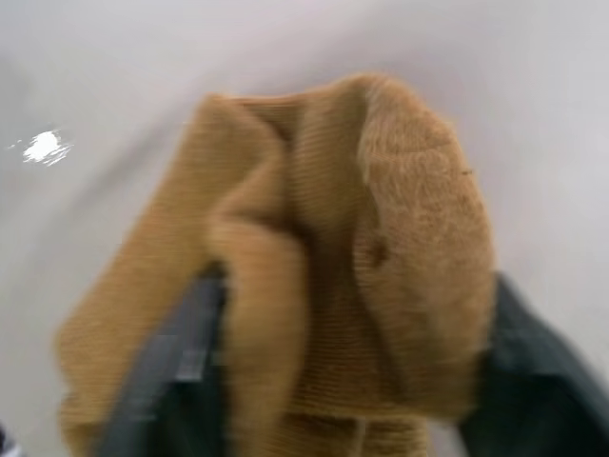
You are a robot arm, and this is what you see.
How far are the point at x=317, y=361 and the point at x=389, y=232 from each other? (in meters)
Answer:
0.031
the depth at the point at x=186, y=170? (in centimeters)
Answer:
10.0
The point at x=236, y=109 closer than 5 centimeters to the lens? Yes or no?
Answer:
no
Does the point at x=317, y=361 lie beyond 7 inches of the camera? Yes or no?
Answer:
no
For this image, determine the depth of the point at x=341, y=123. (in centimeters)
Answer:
8.0
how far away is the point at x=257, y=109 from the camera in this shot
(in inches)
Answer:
3.8
